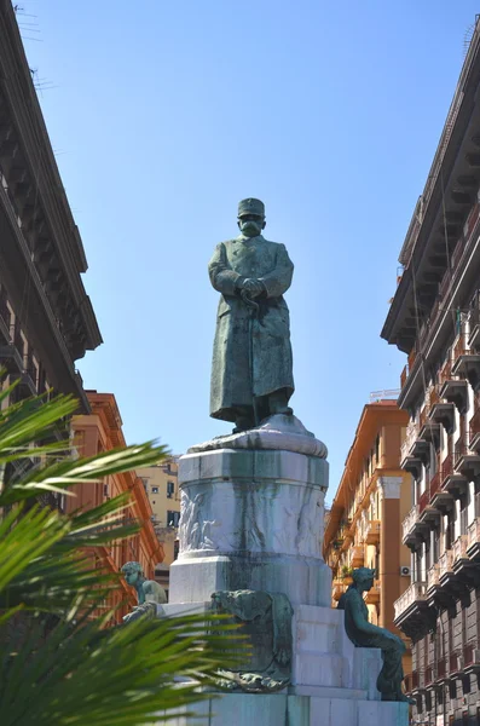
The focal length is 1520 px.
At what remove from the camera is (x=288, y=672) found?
14.2 m

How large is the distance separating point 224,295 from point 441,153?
32192 mm

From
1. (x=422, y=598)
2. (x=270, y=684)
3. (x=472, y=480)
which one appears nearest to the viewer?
(x=270, y=684)

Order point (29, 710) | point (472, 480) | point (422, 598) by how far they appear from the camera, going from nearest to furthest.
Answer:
point (29, 710) → point (472, 480) → point (422, 598)

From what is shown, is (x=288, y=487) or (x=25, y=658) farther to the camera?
(x=288, y=487)

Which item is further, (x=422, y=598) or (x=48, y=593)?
(x=422, y=598)

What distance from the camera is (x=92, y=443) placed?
7075 cm

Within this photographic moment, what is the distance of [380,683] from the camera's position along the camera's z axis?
48.6 ft

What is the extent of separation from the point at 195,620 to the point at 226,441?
11262 millimetres

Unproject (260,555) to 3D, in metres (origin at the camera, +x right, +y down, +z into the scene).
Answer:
(0.20, 1.86, 14.62)

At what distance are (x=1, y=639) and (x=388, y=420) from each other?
68.5 m

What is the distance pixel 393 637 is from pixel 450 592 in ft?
111

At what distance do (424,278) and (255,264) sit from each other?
3886cm

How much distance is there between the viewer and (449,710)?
48500mm

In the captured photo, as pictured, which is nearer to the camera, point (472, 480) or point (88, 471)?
point (88, 471)

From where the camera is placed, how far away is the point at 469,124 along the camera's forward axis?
43156 mm

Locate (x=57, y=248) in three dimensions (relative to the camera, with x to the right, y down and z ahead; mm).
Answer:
(-6108, -3823, 50750)

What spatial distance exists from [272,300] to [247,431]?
67.3 inches

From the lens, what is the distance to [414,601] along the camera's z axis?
5356cm

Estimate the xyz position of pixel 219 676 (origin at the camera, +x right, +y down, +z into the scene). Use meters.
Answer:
(-0.06, 0.93, 4.48)

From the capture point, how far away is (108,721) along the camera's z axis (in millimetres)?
3504

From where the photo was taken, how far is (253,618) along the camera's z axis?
14.1 m

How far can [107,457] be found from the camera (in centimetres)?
384
